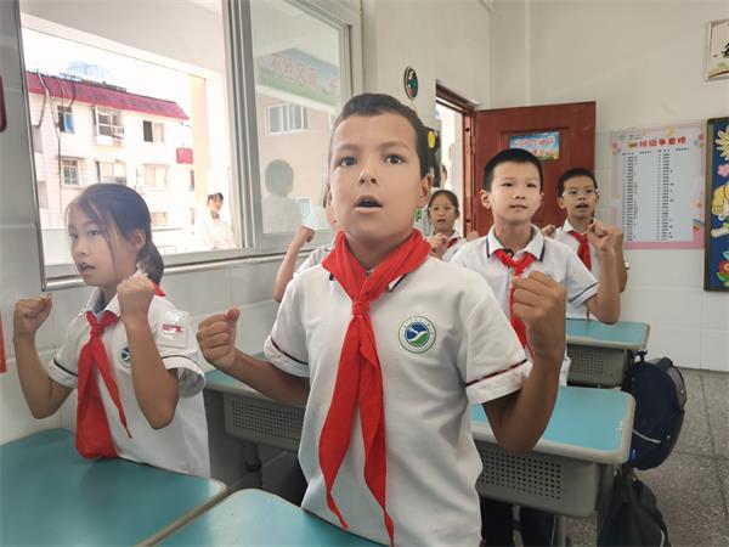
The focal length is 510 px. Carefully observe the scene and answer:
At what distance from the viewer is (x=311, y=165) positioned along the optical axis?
2.38 metres

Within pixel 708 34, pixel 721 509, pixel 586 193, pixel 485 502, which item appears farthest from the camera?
pixel 708 34

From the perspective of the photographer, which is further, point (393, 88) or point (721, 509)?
point (393, 88)

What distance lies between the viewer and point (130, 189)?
91cm

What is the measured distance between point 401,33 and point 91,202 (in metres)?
2.54

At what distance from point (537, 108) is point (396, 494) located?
3.97 meters

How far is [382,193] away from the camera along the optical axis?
777 mm

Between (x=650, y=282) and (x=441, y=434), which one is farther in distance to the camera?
(x=650, y=282)

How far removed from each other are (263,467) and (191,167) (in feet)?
4.28

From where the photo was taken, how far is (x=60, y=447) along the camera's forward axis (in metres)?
1.02

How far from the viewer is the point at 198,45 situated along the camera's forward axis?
1.26 meters

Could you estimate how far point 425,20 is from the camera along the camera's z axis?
10.8ft

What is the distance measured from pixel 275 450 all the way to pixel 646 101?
3.83 m

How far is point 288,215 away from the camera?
2.05 meters

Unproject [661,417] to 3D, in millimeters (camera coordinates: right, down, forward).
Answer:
(1107, 536, 1915)

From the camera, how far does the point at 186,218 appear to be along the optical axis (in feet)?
3.49

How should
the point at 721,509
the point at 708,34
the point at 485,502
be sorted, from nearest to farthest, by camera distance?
the point at 485,502
the point at 721,509
the point at 708,34

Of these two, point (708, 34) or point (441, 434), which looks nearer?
point (441, 434)

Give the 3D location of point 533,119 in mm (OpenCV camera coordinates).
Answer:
(1383, -1255, 4195)

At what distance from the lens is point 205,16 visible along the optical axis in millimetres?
1406

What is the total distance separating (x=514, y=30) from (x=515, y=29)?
0.01 m

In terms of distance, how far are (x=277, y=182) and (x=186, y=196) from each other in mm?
1006

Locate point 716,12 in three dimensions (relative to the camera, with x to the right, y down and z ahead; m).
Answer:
(2.58, -1.91, 3.77)
